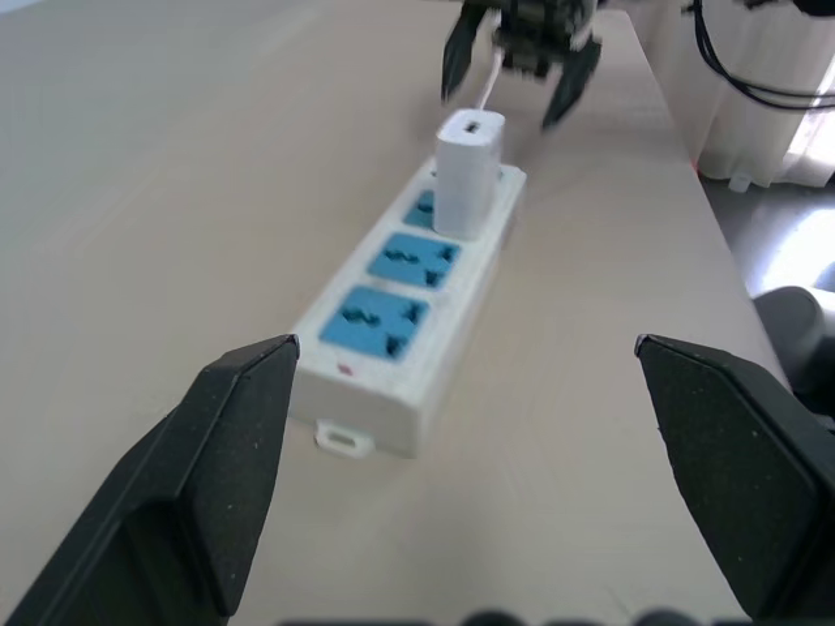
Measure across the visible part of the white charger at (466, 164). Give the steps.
True span ~ 5.6 cm
Edges: (459, 239), (472, 109)
Apparent span = sqrt((472 - 459)**2 + (239 - 109)**2) = 131 px
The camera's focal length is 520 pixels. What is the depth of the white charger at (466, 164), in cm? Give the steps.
Distance = focal length * true span / apparent span = 520 * 5.6 / 131 = 22.2 cm
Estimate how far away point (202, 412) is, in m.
0.07
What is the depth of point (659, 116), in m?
0.41
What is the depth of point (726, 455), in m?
0.07
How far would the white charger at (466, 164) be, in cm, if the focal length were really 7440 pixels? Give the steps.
Distance = focal length * true span / apparent span = 7440 * 5.6 / 131 = 318.0 cm
